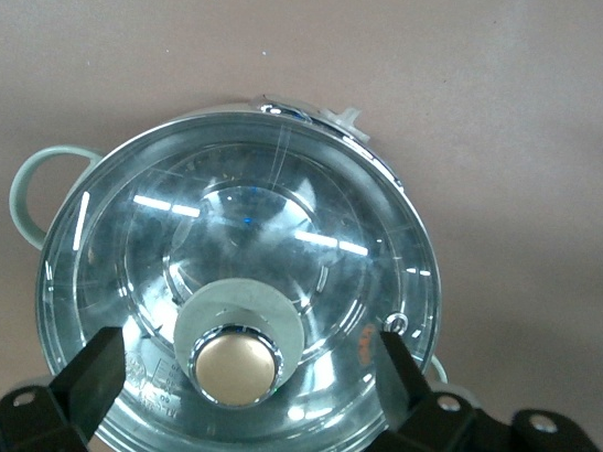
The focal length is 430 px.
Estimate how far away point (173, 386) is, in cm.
28.2
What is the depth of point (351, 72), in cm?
36.0
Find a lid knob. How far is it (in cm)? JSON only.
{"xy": [235, 364], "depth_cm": 19.8}
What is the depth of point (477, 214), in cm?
38.3
